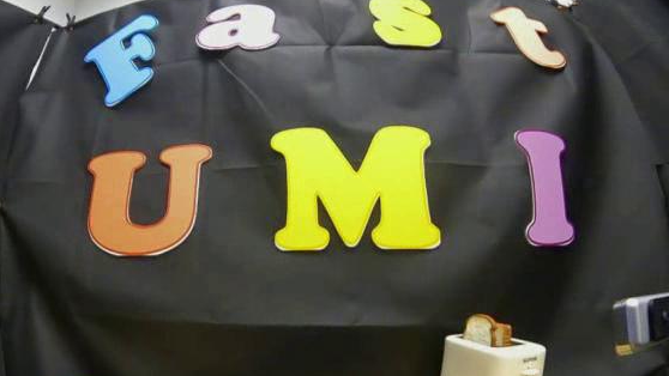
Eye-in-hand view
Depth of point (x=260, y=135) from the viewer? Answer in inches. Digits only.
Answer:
32.5
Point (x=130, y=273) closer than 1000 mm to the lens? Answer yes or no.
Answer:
yes
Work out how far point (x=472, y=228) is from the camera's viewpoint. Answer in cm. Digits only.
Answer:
78.3
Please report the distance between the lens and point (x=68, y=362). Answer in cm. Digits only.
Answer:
60.4
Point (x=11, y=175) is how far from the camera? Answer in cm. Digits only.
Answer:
73.8
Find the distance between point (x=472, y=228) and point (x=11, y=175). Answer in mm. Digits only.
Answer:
1113
